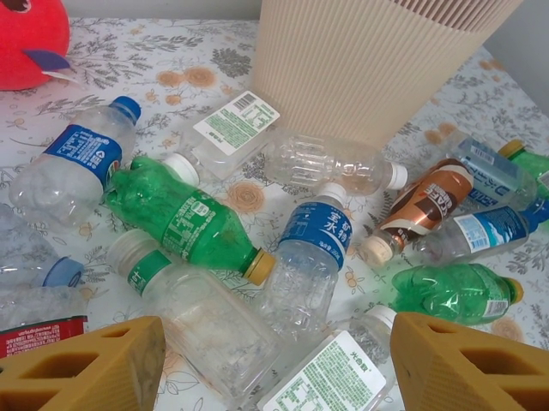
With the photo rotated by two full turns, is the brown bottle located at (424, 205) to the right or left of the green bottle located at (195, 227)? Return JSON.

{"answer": "right"}

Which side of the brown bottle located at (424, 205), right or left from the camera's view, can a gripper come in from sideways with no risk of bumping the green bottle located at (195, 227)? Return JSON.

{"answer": "right"}

